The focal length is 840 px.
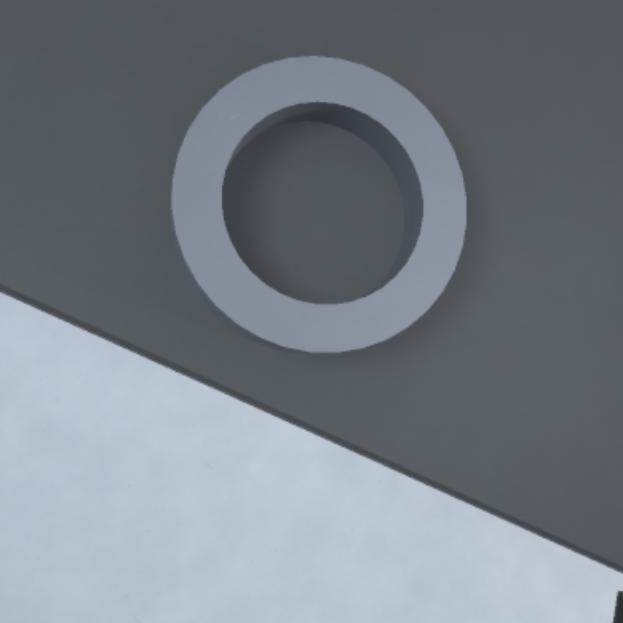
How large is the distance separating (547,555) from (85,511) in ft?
1.820

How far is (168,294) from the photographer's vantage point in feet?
1.052

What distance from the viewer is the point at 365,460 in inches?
39.46

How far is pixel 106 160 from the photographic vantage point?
12.63 inches

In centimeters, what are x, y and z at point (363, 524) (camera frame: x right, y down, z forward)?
(6.1, 25.2, 99.5)

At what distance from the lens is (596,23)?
1.200ft

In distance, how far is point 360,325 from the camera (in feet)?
1.014

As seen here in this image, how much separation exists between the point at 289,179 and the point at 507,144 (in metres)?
0.095

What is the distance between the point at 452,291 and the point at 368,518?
70.2 centimetres

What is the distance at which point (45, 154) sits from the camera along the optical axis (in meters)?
0.317

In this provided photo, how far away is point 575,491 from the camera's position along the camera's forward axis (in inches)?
13.58

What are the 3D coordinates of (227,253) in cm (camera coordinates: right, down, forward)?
(-3.0, -2.1, 30.2)

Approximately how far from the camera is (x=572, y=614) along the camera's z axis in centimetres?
103.5

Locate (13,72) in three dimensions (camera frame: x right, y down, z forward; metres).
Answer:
(-0.110, -0.089, 0.317)

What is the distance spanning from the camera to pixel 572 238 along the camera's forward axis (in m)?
0.355
